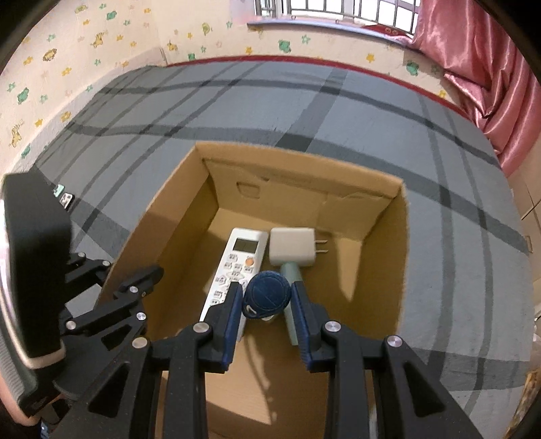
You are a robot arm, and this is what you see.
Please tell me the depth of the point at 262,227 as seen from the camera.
around 270 mm
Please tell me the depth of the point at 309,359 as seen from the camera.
around 64 mm
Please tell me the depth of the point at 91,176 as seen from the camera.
around 378 mm
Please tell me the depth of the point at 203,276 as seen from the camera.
around 241 mm
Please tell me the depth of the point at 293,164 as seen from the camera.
around 184 mm
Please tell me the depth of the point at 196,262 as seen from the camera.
around 250 mm
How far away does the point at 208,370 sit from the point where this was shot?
around 64 mm
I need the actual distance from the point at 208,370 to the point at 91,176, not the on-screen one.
around 567 mm
